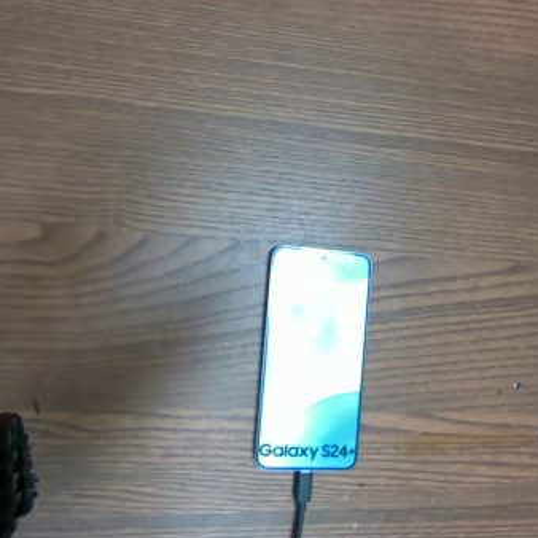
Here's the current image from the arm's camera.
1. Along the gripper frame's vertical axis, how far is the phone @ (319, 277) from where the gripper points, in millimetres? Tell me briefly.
You'd move 104 mm down.
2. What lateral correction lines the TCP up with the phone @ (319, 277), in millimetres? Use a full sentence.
With respect to the gripper tips, the lateral displacement of the phone @ (319, 277) is 28 mm right.
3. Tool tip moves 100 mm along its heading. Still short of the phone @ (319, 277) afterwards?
yes
